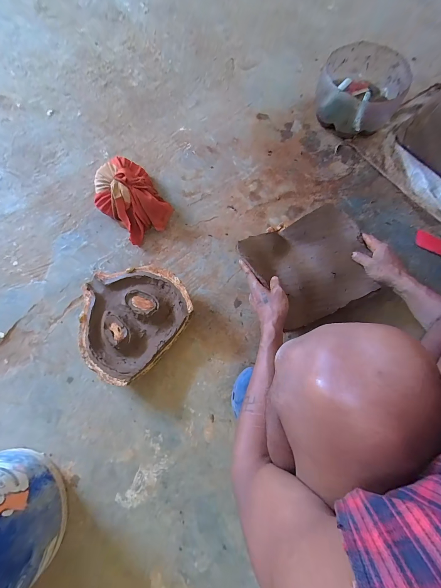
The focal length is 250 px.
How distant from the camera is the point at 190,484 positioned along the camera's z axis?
550mm

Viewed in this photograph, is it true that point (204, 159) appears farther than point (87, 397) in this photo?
Yes

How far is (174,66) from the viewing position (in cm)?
90.2

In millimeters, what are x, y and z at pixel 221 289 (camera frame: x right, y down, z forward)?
(3, -12, 663)

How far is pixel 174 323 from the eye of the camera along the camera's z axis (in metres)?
0.60

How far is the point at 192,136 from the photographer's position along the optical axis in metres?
0.78

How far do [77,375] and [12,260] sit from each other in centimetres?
38.1

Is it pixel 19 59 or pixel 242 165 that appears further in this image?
pixel 19 59

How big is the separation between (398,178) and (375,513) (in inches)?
33.97

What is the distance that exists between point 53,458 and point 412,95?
1422mm

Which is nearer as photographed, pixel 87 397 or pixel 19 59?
pixel 87 397

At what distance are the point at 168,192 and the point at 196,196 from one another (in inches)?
3.28

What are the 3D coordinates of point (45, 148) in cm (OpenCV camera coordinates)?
(-55.9, -46.5, 79.4)

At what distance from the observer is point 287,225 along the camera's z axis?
0.67 metres

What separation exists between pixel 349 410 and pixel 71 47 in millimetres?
1414

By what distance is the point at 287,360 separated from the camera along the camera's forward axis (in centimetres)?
22.5

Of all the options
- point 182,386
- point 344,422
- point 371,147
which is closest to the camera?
point 344,422

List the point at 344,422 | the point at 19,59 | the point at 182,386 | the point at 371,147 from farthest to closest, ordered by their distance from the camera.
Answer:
1. the point at 19,59
2. the point at 371,147
3. the point at 182,386
4. the point at 344,422

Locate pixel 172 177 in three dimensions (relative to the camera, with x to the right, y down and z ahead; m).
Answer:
(-0.145, -0.353, 0.752)

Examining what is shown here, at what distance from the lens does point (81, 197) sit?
29.25 inches

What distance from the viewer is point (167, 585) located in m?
0.50

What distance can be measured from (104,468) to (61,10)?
1.58m

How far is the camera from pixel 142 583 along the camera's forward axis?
1.656 ft
